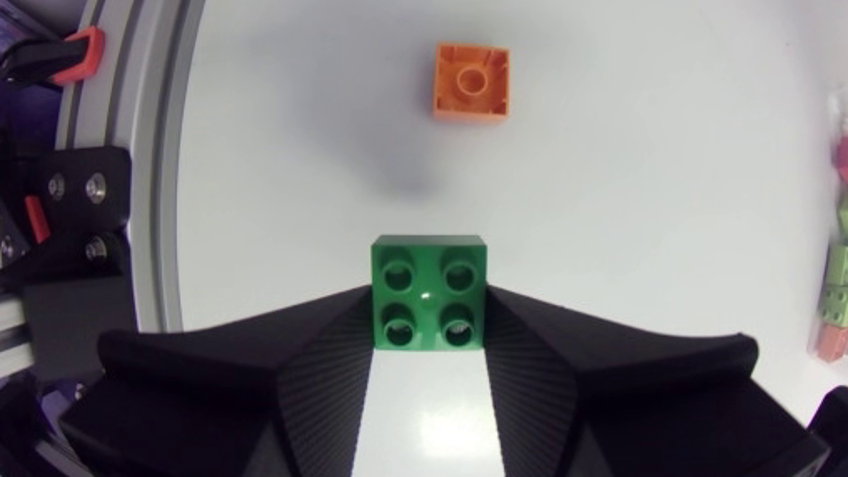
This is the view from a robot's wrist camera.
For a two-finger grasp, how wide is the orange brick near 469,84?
3.2 centimeters.
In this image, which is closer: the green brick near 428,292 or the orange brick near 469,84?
The green brick.
